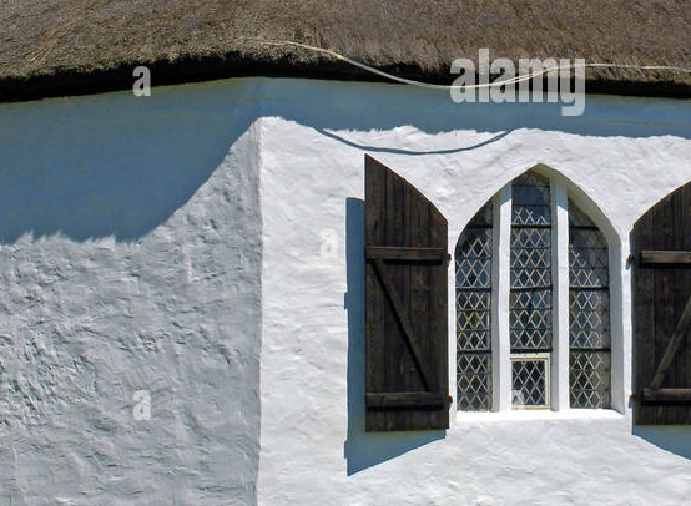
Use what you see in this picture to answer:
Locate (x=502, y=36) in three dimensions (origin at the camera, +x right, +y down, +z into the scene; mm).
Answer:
(1179, -1637, 11896)

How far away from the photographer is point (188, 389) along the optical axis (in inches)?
452

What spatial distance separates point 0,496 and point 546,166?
186 inches

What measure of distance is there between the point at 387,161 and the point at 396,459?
7.03ft

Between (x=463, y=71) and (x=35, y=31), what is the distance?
3391 mm

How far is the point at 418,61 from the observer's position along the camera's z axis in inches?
452

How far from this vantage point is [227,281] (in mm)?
11392

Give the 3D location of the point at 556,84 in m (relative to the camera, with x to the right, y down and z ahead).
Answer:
(1.60, -1.28, 11.91)

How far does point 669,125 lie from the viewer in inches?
480

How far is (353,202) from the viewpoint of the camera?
11501 mm

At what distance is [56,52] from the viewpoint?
12.0 m

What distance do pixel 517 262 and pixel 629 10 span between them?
90.5 inches

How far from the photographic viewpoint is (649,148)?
39.8 ft

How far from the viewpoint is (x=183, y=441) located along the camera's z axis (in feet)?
37.7

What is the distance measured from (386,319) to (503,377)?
1135mm

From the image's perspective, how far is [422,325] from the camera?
11.5 metres

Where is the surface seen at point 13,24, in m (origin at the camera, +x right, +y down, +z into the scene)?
(-2.63, -1.82, 12.85)

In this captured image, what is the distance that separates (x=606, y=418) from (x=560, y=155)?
6.62 ft
